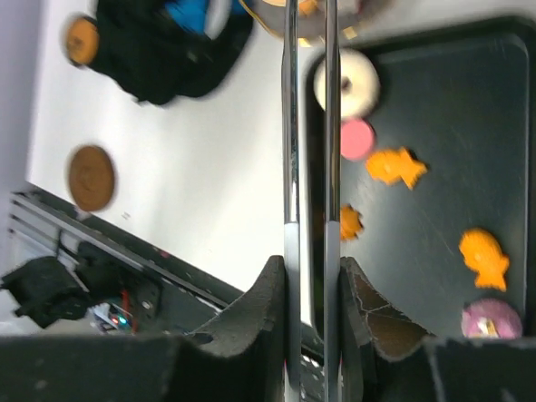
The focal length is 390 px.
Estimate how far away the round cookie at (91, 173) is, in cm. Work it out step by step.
Real size ≈ 10.7 cm
Endpoints: (91, 145), (91, 211)
Apparent size = 211 − 145 = 66 px
Depth = focal length × real size / apparent size = 390 × 10.7 / 66 = 63.2 cm
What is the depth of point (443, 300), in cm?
41.6
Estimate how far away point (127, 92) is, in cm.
53.6
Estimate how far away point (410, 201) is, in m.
0.422
